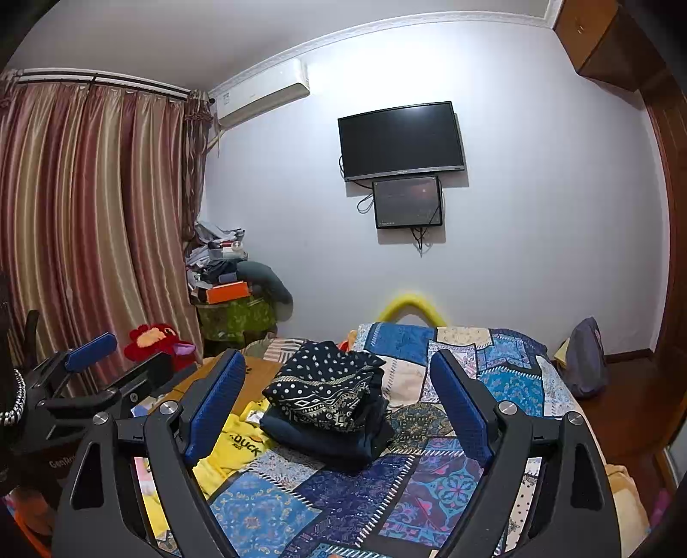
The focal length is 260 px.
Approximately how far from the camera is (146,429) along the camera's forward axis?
0.227 ft

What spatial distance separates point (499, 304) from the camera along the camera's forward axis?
1.379m

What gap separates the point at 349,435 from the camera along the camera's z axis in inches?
17.80

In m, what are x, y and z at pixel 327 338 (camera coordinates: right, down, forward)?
(-0.058, 0.387, 1.899)

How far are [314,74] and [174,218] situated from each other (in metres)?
1.509

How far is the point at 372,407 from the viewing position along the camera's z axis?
51.8 centimetres

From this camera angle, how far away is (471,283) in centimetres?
143.0

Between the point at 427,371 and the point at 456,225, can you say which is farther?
the point at 456,225

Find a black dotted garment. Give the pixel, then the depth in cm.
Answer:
(326, 386), 51.9 cm

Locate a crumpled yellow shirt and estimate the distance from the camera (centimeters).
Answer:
[232,447], 48.1 centimeters

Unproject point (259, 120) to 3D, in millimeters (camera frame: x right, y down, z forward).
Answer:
(-608, -1297, 1757)

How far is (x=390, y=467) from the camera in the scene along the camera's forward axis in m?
0.425

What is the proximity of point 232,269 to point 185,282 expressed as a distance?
17.83 inches

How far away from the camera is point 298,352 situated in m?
0.607

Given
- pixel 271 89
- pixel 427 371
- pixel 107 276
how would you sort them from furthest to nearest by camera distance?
pixel 271 89, pixel 107 276, pixel 427 371

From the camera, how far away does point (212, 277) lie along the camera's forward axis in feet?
5.352

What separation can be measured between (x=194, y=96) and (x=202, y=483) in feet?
8.687

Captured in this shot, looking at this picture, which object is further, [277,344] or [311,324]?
[311,324]

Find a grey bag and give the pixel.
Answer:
(584, 361)

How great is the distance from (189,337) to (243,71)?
218.6cm
